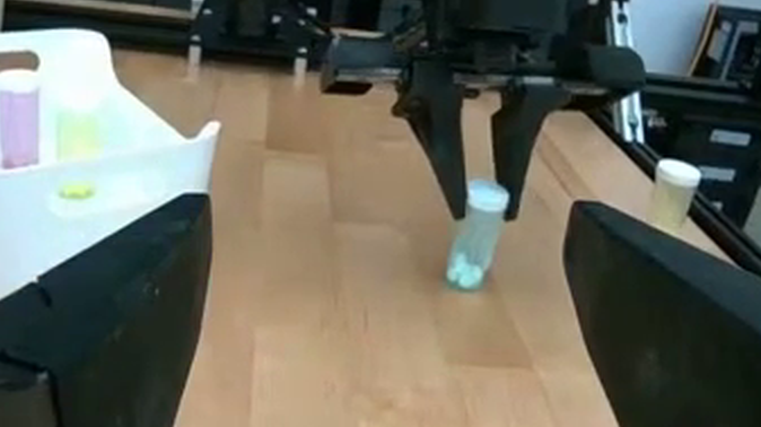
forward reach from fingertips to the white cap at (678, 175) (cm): 33.7
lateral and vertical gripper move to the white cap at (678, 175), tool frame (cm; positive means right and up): [21.8, -14.9]
